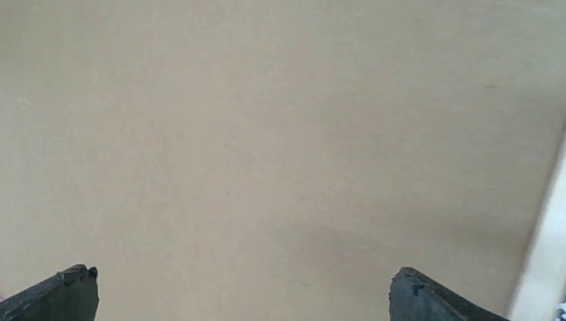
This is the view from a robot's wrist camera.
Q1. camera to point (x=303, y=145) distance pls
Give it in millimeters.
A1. approx. 255 millimeters

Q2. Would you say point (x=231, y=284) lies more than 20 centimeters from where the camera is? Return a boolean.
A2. true

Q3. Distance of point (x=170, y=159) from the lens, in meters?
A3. approx. 0.301 meters

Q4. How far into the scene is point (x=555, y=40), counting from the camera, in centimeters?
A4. approx. 20.3 centimeters

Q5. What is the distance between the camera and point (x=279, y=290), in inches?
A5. approx. 10.6 inches

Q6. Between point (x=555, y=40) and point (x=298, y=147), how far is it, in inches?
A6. approx. 4.5 inches

